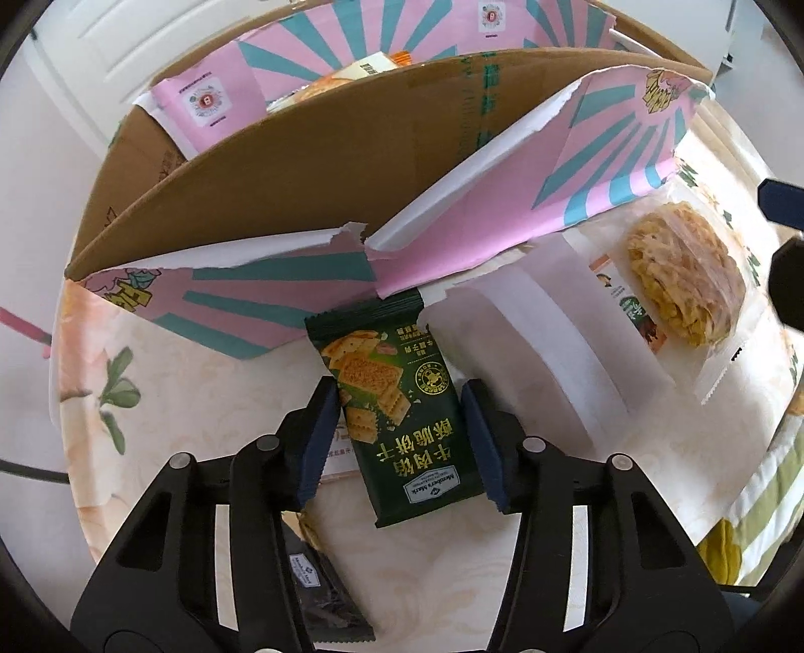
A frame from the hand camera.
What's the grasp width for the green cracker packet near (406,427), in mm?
42 millimeters
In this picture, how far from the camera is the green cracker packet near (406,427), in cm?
10.8 centimeters
